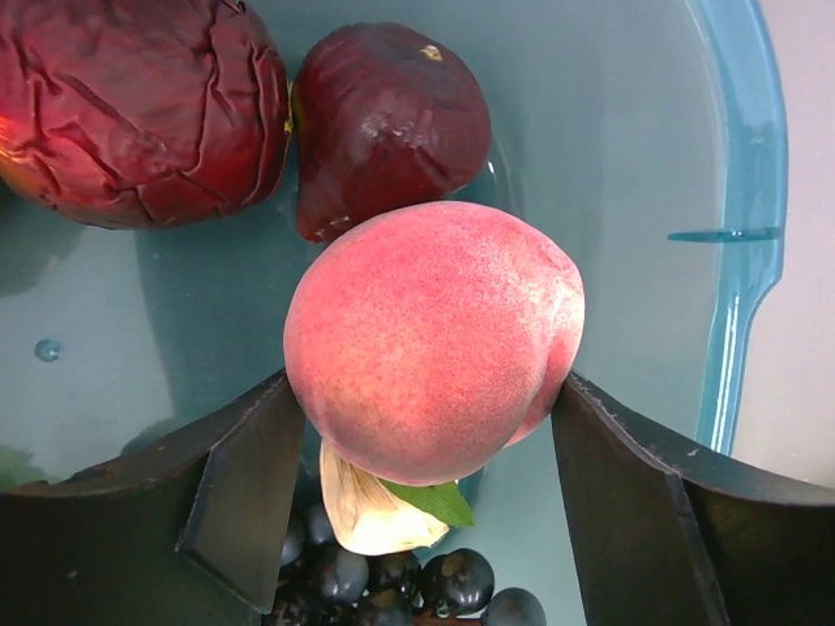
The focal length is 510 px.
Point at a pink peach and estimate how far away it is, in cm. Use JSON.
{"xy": [431, 339], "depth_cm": 10.8}
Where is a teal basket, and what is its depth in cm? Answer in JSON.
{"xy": [744, 196], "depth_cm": 19.2}
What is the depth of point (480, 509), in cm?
19.8
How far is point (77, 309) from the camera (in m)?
0.161
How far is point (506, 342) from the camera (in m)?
0.110
